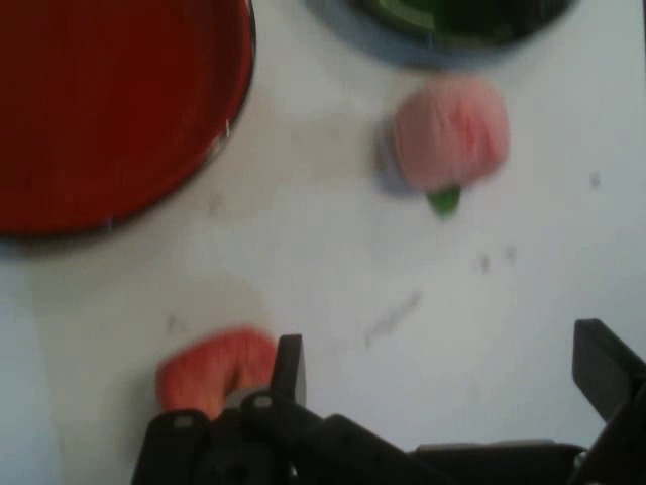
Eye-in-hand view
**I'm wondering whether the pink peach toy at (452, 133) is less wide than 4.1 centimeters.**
no

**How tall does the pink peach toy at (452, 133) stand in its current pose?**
It's 6.5 centimeters tall.

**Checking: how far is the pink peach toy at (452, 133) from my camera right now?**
Approximately 36.4 centimeters.

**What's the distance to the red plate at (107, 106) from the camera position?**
Depth: 37.8 centimeters.

